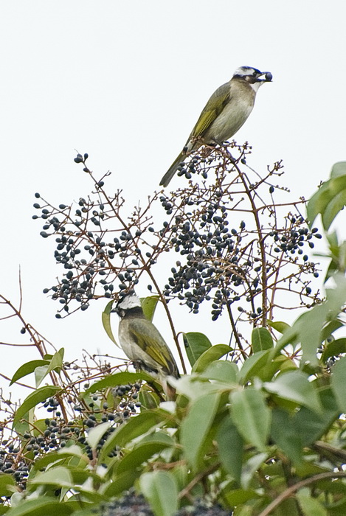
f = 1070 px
The camera's distance to the upper bird at x=222, y=113 is greater than its distance to the surface at x=174, y=286 by 399 mm.
Of the surface at x=150, y=345 and the surface at x=187, y=273, the more remote from the camera is the surface at x=150, y=345.
The 3D distance between the surface at x=174, y=286 and the upper bird at x=222, y=113 comes to 444 mm.
From the viewpoint of this photo, the surface at x=140, y=340 is 946 mm away.
The vector from the surface at x=140, y=340 to the surface at x=187, y=273 has a length of 143 mm.
